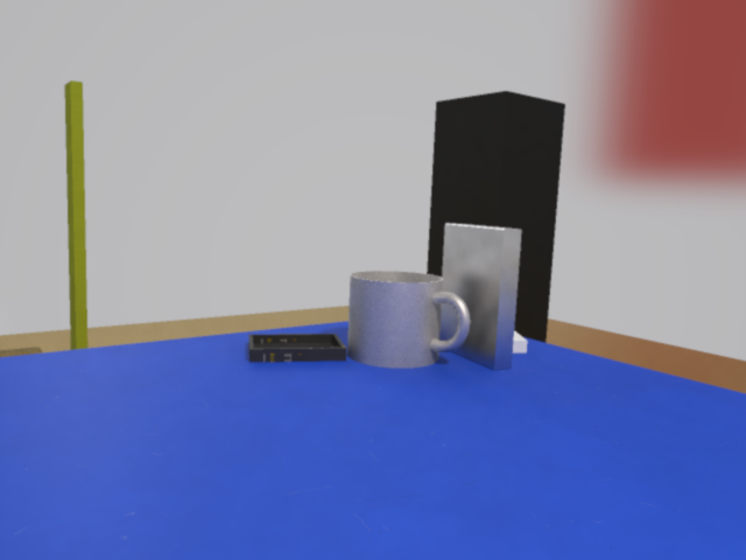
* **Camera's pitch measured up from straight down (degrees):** 83
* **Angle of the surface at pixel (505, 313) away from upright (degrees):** 0
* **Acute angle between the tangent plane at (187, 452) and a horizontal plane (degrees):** 0
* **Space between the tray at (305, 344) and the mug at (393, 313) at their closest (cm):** 0.5
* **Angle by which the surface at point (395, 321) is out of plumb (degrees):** 0
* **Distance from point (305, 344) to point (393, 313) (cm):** 10.5
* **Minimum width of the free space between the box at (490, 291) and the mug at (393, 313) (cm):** 1.8
